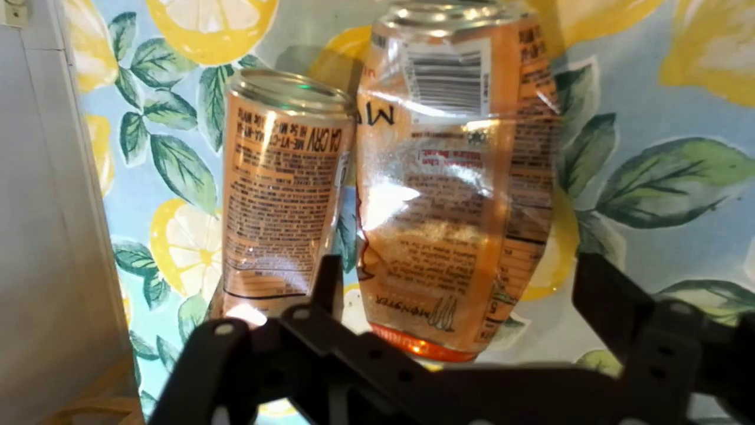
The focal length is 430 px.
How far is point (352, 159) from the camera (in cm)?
19.3
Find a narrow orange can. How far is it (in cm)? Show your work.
Location: (277, 213)
Edge pixels: (223, 192), (339, 200)
Size in pixels = sqrt((339 - 223)^2 + (200 - 192)^2) = 116 px
Physical size ≈ 4.9 cm
Depth = focal length * physical size / size in pixels = 430 * 4.9 / 116 = 18.2 cm
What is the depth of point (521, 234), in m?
0.171
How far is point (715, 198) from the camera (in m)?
0.174
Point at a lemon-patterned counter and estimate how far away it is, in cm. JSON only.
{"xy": [666, 112], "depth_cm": 17.0}
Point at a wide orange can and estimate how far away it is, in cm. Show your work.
Location: (454, 195)
Edge pixels: (356, 181), (554, 181)
Size in pixels = 554 - 356 = 198 px
Physical size ≈ 8.0 cm
Depth = focal length * physical size / size in pixels = 430 * 8.0 / 198 = 17.4 cm
